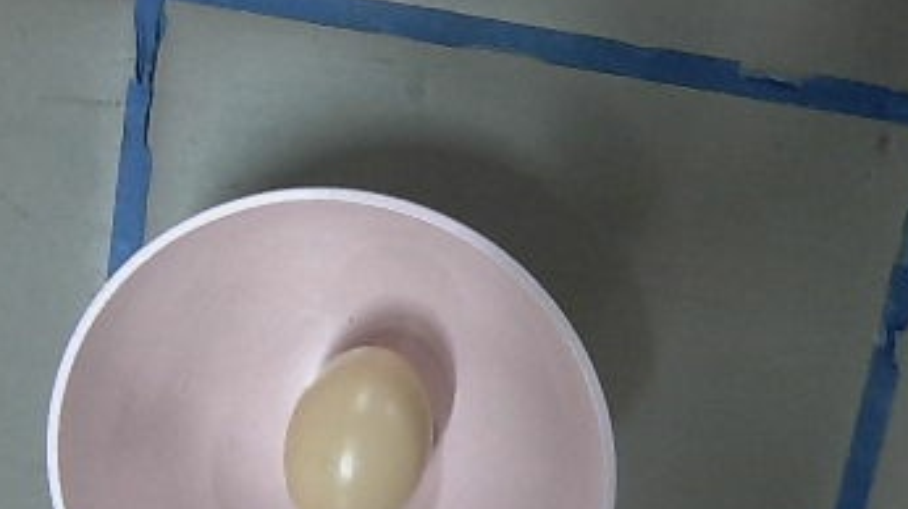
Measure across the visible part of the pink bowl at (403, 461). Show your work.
Physical size ≈ 14.8 cm
Endpoints: (48, 461), (612, 461)
Apparent size = 612 - 48 = 564 px
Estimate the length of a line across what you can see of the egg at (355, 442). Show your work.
Physical size ≈ 4.1 cm
Endpoints: (291, 416), (423, 469)
Apparent size = √((423 - 291)² + (469 - 416)²) = 142 px
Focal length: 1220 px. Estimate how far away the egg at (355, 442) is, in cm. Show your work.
Distance from the camera = focal length · physical size / apparent size = 1220 · 4.1 / 142 = 35.2 cm
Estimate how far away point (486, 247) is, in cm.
30.2
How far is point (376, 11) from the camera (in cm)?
36.1
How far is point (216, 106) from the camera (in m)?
0.37
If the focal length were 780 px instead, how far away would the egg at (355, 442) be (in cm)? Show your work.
Distance from the camera = focal length · physical size / apparent size = 780 · 4.1 / 142 = 22.5 cm
